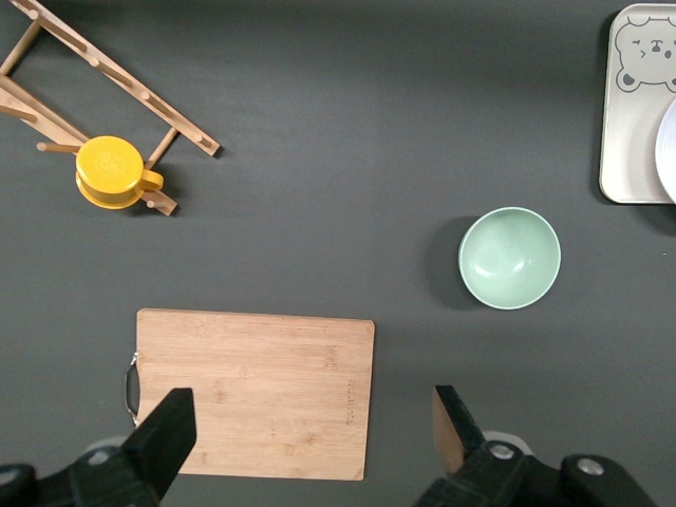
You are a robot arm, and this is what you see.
Operator: State the lateral offset of the wooden cutting board at <280, 382> with respect to the gripper tips.
Robot: left: 7.7 cm
Operator: From the fingertips, how far forward (along the gripper axis) is the wooden cutting board at <280, 382>?
Robot: 40.6 cm
